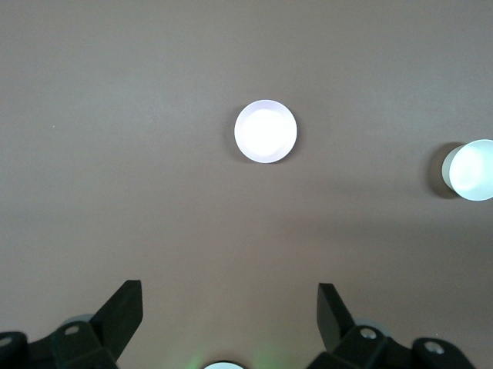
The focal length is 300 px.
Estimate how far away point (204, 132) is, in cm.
62.3
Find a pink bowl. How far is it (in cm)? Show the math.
Location: (266, 131)
Endpoints: (234, 131), (296, 131)
Size in the image = 296 − 234 = 62 px
Real size ≈ 12.2 cm
Depth = focal length × real size / size in the image = 300 × 12.2 / 62 = 59.0 cm
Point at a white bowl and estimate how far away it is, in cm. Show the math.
Location: (471, 169)
Endpoints: (467, 144), (467, 199)
Size in the image = 199 − 144 = 55 px
Real size ≈ 10.8 cm
Depth = focal length × real size / size in the image = 300 × 10.8 / 55 = 58.9 cm
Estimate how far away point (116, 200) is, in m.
0.651
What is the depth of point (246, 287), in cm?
67.0
